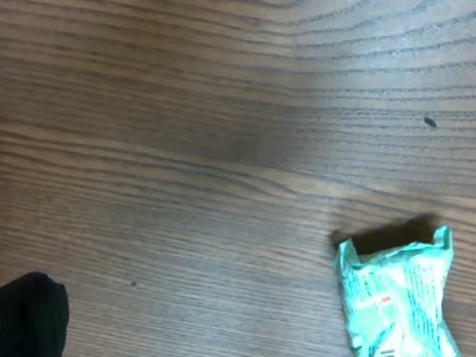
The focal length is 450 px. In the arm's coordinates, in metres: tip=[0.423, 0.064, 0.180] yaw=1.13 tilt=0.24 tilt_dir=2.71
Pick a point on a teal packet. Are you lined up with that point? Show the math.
Teal packet: pixel (407, 356)
Where the gripper would land: (275, 134)
Offset right in the picture: about 0.086 m
Offset up in the picture: about -0.138 m
Picture right, in the arm's axes = (cos(yaw), sin(yaw)) = (cos(1.13), sin(1.13)) = (0.427, 0.904)
Picture up, in the arm's axes = (-sin(yaw), cos(yaw)) = (-0.904, 0.427)
Move = offset right * picture right + offset up * picture up = 0.086 * (0.427, 0.904) + (-0.138) * (-0.904, 0.427) = (0.161, 0.019) m
New position = tip + move = (0.423, 0.064) + (0.161, 0.019) = (0.584, 0.083) m
Distance to move = sqrt(0.161^2 + 0.019^2) = 0.162 m
Lined up (within 0.02 m)? 0.162 >= 0.02, so no
